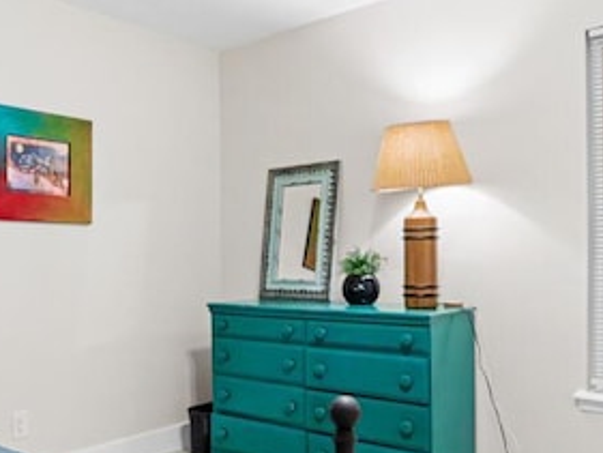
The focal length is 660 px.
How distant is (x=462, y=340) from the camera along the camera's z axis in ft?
10.0

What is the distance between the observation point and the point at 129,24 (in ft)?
11.9

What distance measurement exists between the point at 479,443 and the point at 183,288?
1.83 metres

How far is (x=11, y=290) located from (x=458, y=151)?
2186 mm

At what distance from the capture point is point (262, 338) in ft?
10.7

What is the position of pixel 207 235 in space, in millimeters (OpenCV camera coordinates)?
(-597, 57, 4065)

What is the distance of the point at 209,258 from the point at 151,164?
713 millimetres

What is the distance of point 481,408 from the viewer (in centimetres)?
314

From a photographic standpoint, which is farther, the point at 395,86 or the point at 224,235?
the point at 224,235

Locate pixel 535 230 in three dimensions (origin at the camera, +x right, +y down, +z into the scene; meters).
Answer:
(1.02, 0.02, 3.03)

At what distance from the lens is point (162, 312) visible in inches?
148

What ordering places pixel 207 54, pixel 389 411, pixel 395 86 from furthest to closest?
pixel 207 54, pixel 395 86, pixel 389 411

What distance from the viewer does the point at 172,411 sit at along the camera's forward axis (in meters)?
3.80

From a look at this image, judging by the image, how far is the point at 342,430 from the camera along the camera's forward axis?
1.24 m

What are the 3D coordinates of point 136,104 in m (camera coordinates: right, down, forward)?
(-0.94, -0.68, 3.66)

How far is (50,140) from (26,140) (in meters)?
0.13

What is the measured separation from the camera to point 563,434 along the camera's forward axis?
115 inches

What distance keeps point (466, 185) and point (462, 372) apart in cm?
87

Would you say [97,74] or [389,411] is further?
[97,74]

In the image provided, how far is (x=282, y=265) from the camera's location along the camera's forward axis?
380 centimetres

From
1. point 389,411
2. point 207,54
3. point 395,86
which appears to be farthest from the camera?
point 207,54

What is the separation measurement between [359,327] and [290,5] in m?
1.72

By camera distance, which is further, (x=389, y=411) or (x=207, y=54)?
(x=207, y=54)
